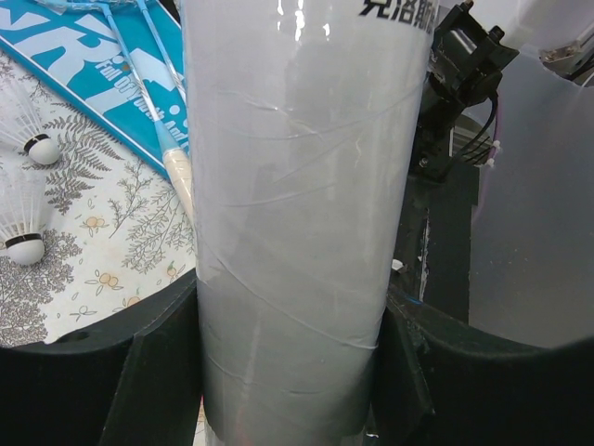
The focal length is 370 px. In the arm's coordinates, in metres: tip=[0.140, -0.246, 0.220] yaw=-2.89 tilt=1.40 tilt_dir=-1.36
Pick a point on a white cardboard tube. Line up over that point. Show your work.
White cardboard tube: pixel (297, 186)
Going straight down, the gripper lands at: (286, 270)
Gap right in the picture ≈ -0.012 m (measured parallel to the ground, though from here the point appears right of the landing spot)
Gap up in the picture ≈ -0.014 m (measured parallel to the ground, though from here the point appears above the landing spot)
Picture right, in the arm's axes = (cos(yaw), sin(yaw)) = (cos(-2.89), sin(-2.89)) = (-0.969, -0.249)
Picture up, in the arm's axes = (-sin(yaw), cos(yaw)) = (0.249, -0.969)
Move = gap right × picture right + gap up × picture up = -0.012 × (-0.969, -0.249) + (-0.014) × (0.249, -0.969) = (0.008, 0.017) m
Goal = tip + move = (0.140, -0.246) + (0.008, 0.017) = (0.148, -0.229) m
Distance to move = √(0.008² + 0.017²) = 0.019 m
Lined up before the move (within 0.02 m)? 0.019 < 0.02, so yes
